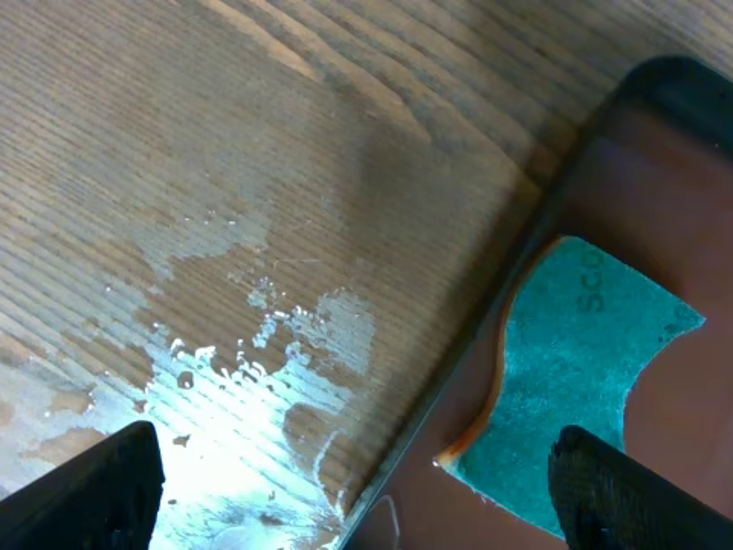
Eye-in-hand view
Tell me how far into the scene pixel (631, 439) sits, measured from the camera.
9.5in.
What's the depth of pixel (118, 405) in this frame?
9.3in.
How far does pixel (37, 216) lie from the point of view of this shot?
9.1in.
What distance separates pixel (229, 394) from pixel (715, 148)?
10.3in.
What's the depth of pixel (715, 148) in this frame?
9.4in.
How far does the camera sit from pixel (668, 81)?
9.4in.
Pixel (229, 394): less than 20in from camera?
Yes.
